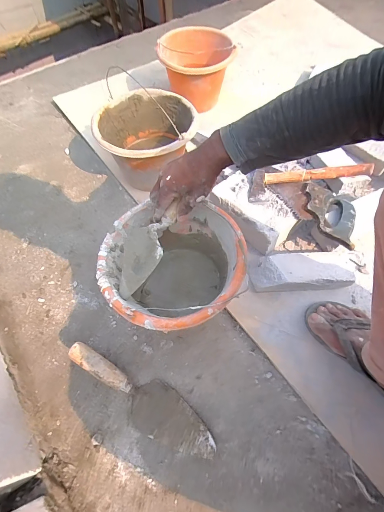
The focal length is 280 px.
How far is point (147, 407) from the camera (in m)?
0.471
